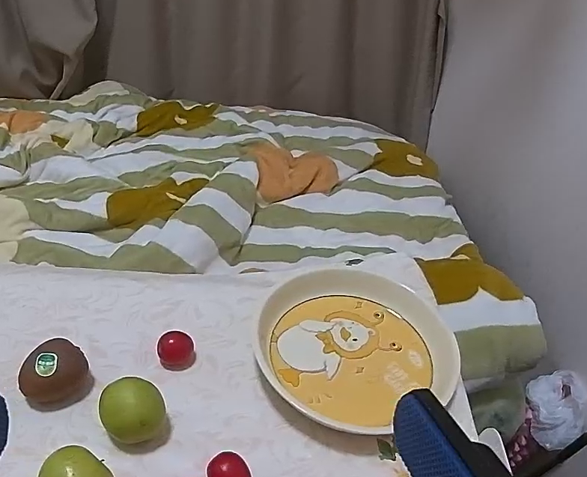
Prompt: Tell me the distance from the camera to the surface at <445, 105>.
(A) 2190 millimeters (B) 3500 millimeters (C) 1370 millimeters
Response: C

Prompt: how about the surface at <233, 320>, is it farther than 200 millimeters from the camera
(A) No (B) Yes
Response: B

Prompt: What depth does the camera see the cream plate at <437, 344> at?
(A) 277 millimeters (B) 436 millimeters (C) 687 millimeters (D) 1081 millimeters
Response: B

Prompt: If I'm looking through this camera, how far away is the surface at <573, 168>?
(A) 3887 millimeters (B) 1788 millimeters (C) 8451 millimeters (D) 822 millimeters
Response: D

